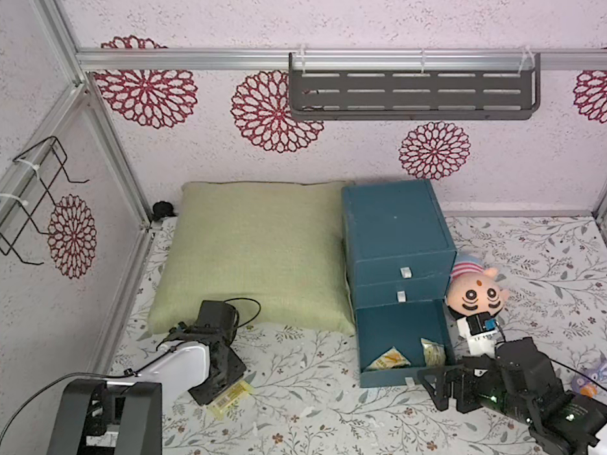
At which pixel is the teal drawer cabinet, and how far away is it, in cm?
(399, 240), 89.4 cm
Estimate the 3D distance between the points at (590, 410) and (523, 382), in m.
0.084
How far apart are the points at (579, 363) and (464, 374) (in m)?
0.396
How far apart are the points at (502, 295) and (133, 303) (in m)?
0.811
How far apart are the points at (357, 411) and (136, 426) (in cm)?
51.4
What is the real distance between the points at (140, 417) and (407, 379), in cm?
54.7
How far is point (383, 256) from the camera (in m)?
0.858
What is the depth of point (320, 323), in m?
0.960
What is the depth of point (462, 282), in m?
1.007
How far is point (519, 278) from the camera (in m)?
1.121
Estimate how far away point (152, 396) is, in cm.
47.8
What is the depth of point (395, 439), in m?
0.881
